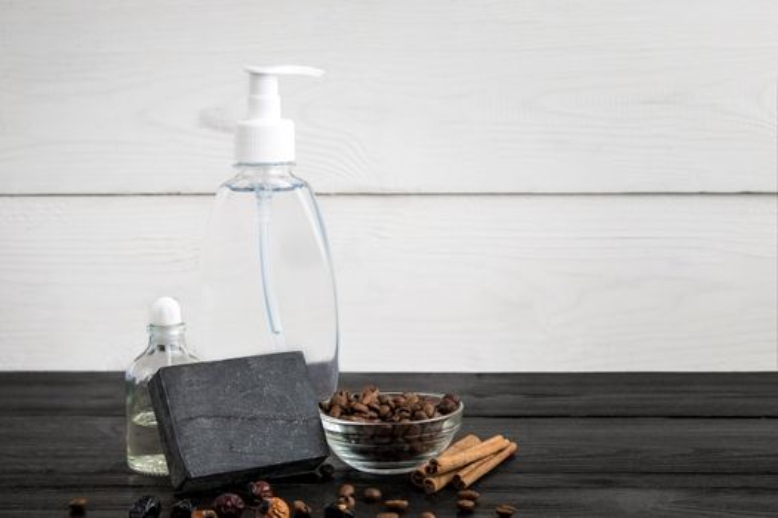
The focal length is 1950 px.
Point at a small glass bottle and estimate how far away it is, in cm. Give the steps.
Location: (140, 379)
Endpoints: (137, 471), (168, 298)
Span in the image = sqrt((168 - 137)**2 + (471 - 298)**2) = 176 px
True span ~ 9.8 cm
Depth = focal length * true span / span in the image = 1950 * 9.8 / 176 = 108.6 cm
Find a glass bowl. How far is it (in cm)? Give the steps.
Location: (391, 440)
Endpoints: (329, 447), (458, 429)
Span in the image = sqrt((458 - 329)**2 + (447 - 429)**2) = 130 px
True span ~ 7.0 cm
Depth = focal length * true span / span in the image = 1950 * 7.0 / 130 = 105.0 cm
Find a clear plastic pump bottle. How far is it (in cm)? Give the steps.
Location: (270, 247)
Endpoints: (258, 67), (320, 395)
Span in the image = sqrt((320 - 258)**2 + (395 - 67)**2) = 334 px
True span ~ 20.4 cm
Depth = focal length * true span / span in the image = 1950 * 20.4 / 334 = 119.1 cm
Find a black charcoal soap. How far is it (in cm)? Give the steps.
Location: (237, 421)
Endpoints: (157, 425), (317, 415)
Span in the image = sqrt((317 - 157)**2 + (425 - 415)**2) = 160 px
True span ~ 8.6 cm
Depth = focal length * true span / span in the image = 1950 * 8.6 / 160 = 104.8 cm
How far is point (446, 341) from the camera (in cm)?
154.2
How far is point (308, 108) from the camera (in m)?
1.49
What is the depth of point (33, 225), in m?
1.53
